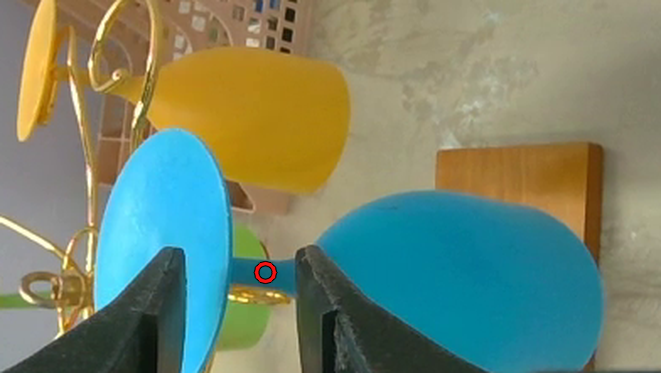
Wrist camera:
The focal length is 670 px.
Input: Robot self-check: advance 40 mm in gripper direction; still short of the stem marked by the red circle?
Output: nope
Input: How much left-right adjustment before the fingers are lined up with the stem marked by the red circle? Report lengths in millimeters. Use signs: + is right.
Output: +8
